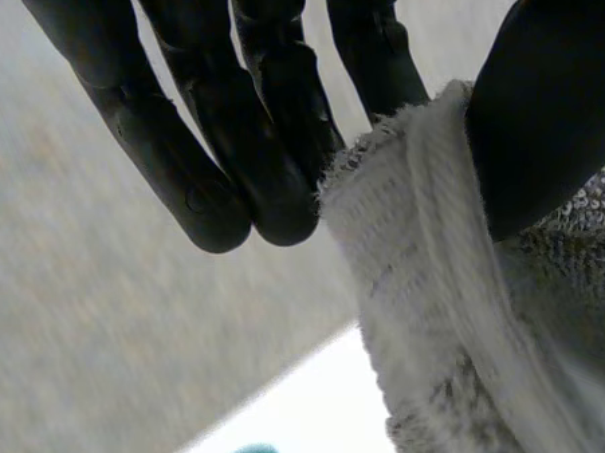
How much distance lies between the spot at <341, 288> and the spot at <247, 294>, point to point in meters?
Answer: 0.133
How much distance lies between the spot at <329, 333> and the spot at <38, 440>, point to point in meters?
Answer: 0.390
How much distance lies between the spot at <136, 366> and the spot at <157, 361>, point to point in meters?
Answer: 0.026
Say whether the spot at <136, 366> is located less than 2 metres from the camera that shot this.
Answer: yes
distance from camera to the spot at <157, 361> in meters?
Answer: 0.686
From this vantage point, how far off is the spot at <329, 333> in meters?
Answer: 0.748
